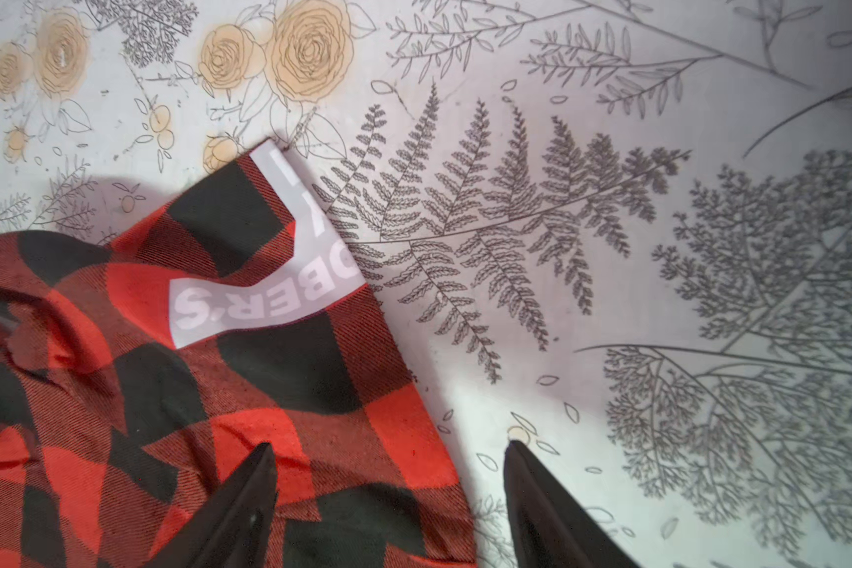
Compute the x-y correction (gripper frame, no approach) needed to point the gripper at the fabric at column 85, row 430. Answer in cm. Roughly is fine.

14 left, 4 down

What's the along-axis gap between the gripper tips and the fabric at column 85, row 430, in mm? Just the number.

46

